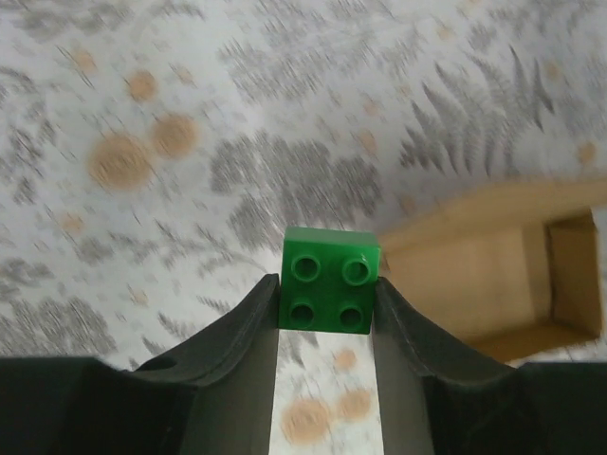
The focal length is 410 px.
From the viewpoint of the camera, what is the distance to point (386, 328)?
0.100 metres

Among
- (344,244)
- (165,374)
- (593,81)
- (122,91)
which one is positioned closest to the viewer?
(165,374)

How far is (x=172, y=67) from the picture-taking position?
0.290 metres

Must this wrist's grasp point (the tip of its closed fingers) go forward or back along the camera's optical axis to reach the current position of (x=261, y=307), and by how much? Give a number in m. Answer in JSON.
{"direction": "back", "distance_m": 0.039}

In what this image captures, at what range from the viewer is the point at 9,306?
283 millimetres

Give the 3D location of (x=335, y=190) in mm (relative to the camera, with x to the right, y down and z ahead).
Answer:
(25, -29, 315)

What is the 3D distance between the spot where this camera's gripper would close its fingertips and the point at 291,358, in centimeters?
18.8

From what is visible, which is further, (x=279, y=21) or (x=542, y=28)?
(x=542, y=28)

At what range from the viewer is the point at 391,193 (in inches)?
12.69

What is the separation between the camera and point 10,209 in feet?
0.917

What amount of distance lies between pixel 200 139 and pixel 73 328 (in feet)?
0.515

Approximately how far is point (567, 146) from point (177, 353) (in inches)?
15.21

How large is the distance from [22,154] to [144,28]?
0.116 meters

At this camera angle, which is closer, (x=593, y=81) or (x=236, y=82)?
(x=236, y=82)

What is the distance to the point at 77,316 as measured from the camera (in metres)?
0.290

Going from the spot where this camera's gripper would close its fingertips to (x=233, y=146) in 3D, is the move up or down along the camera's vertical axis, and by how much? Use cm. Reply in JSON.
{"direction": "up", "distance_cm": 7.9}

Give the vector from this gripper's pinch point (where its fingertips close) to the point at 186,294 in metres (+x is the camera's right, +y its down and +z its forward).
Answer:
(-0.093, 0.028, 0.152)

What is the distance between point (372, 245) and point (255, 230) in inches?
7.34

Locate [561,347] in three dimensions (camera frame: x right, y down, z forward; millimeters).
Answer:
(206, 96, 307)

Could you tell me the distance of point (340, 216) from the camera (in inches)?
12.46

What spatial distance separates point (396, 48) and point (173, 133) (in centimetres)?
18.2

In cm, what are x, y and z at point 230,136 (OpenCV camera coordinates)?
(-5.2, -6.6, 30.0)

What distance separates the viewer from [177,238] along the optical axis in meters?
0.298

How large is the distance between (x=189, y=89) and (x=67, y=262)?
0.473 ft

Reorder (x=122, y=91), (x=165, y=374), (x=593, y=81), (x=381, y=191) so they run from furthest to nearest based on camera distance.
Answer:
(x=593, y=81) → (x=381, y=191) → (x=122, y=91) → (x=165, y=374)

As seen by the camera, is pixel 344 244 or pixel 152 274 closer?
pixel 344 244

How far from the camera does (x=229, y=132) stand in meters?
0.299
